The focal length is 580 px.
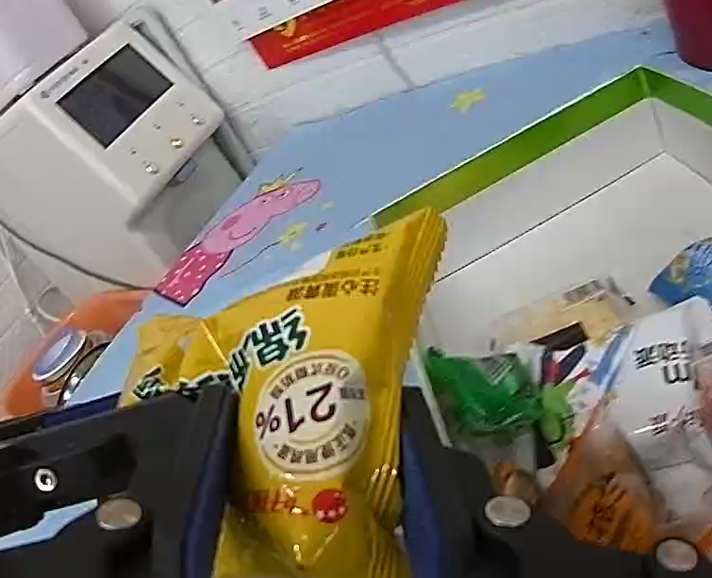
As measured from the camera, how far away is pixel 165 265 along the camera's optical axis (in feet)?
2.591

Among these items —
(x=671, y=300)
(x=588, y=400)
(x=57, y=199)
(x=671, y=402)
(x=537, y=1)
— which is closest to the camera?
(x=671, y=402)

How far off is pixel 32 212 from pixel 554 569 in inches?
37.31

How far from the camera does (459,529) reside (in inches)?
3.03

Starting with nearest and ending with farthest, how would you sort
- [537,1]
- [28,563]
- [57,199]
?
[28,563] < [537,1] < [57,199]

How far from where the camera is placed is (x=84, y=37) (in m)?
0.728

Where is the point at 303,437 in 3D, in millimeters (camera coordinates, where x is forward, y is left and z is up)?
(100, 9, -26)

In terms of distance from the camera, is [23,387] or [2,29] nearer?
[2,29]

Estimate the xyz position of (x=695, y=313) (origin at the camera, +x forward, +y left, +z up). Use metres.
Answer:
(0.221, -0.148, -0.012)

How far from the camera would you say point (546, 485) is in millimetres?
219

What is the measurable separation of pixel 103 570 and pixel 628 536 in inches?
6.33

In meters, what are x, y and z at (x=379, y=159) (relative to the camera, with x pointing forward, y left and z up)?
(0.584, -0.025, 0.132)

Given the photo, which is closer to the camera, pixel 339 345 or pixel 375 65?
pixel 339 345

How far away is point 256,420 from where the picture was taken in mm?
105

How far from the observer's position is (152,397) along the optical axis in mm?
125

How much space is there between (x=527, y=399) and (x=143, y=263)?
68.1 cm

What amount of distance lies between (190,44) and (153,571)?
831 mm

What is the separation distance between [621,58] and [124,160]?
0.598 metres

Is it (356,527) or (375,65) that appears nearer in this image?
(356,527)

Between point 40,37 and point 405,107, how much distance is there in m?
0.513

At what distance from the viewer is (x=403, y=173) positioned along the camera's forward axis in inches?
21.12

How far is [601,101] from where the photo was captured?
330 millimetres

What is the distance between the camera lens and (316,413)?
4.00 inches
